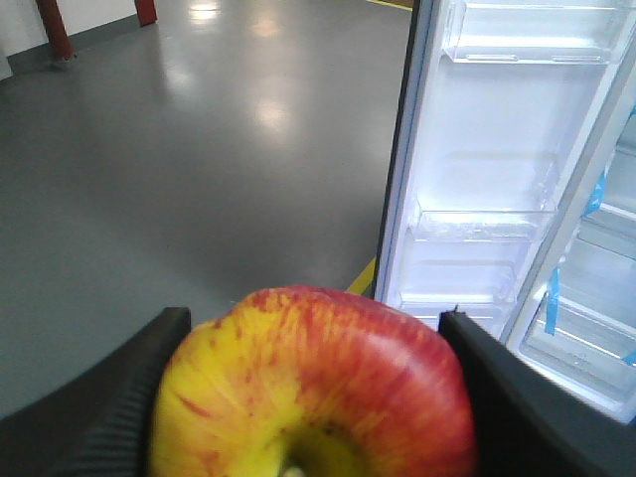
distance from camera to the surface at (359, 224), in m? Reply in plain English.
From the lens, the surface at (359, 224) is about 2.050 m away.
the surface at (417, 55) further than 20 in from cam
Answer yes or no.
yes
